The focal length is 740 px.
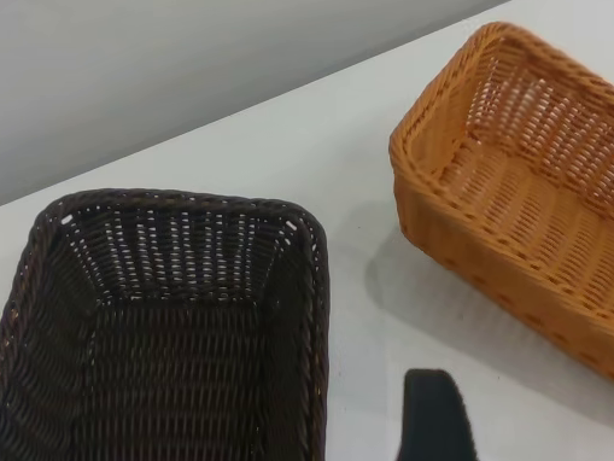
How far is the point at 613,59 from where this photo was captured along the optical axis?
0.82 metres

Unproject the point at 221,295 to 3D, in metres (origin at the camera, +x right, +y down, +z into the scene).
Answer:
(-0.068, 0.052, 0.588)

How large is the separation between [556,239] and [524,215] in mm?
35

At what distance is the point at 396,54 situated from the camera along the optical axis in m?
0.82

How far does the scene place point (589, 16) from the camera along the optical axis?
0.87 m

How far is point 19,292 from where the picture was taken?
46.6 centimetres

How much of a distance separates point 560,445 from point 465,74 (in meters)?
0.31

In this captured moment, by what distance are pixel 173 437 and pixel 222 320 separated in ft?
0.33

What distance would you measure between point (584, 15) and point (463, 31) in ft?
0.48

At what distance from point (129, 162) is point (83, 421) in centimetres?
28.1

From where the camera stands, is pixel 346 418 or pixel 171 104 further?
pixel 171 104

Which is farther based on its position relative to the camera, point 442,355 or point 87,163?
point 87,163

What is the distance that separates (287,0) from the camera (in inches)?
31.08

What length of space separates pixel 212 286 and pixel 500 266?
22.3 cm

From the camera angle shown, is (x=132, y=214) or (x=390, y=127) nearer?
(x=132, y=214)

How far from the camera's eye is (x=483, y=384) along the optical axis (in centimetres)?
55.3

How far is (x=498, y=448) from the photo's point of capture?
519 mm

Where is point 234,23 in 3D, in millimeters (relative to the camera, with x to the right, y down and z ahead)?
(-74, -212, 771)

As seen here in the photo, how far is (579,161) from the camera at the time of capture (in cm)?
65.6

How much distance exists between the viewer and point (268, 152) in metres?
0.72

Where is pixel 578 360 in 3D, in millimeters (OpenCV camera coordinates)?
(203, 97, 551)
